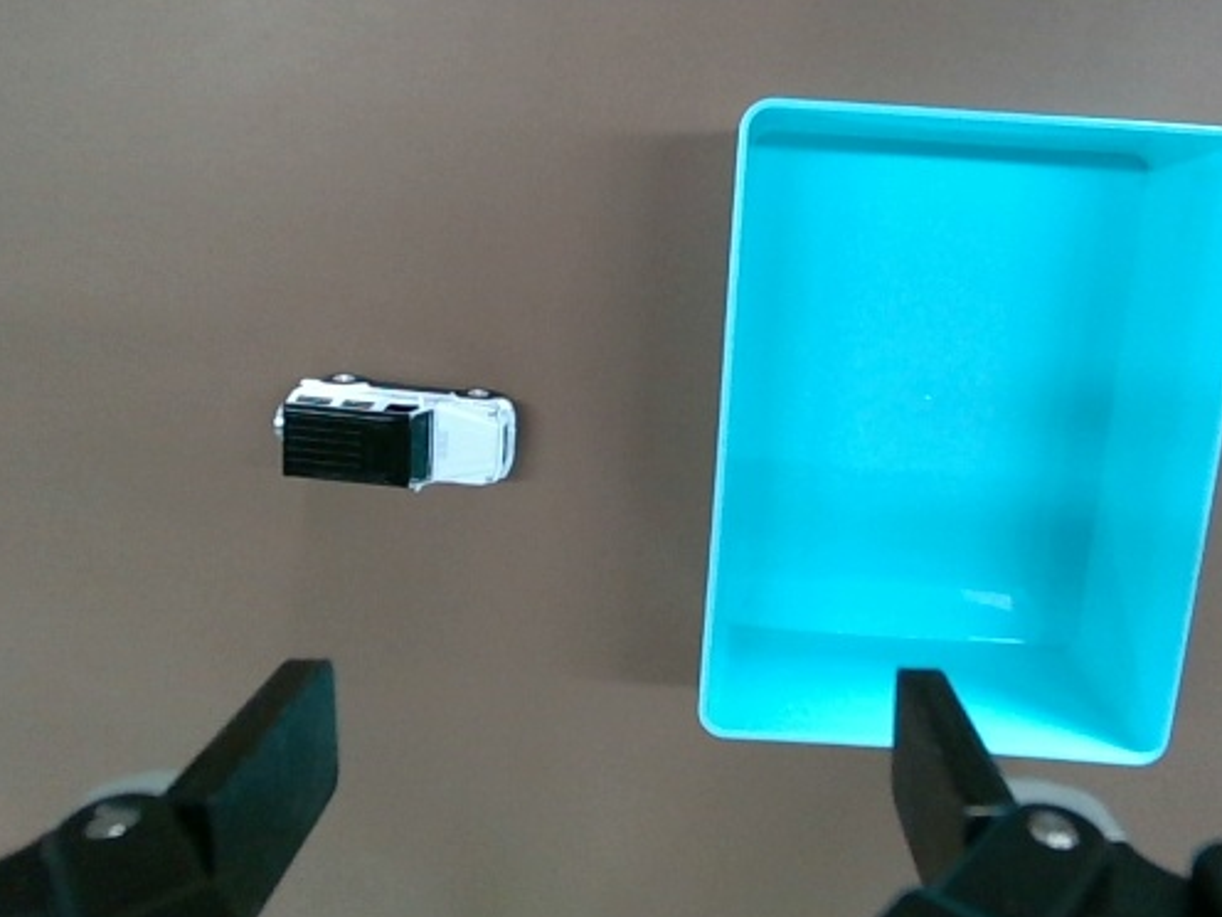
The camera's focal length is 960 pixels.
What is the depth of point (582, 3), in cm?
51.9
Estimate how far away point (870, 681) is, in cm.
54.0
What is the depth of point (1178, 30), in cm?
51.3
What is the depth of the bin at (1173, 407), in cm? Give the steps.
Real span ~ 25.9 cm
Edges: (721, 415), (1220, 449)
Span in the image = sqrt((1220 - 721)**2 + (449 - 415)**2) = 500 px
Depth = focal length * real span / span in the image = 960 * 25.9 / 500 = 49.7 cm
